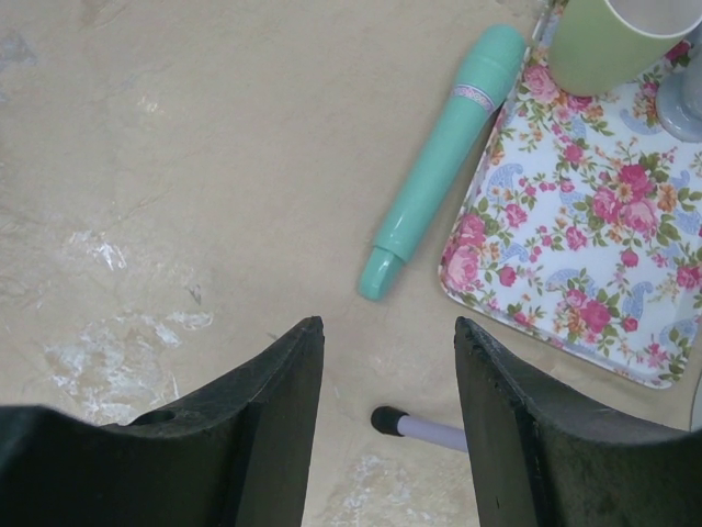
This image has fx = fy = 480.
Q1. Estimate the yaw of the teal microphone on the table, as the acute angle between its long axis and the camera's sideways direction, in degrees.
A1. 63 degrees

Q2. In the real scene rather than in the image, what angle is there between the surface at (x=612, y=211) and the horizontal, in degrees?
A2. 1 degree

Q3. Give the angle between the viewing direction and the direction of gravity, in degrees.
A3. 9 degrees

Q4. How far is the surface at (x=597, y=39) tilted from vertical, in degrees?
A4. 6 degrees

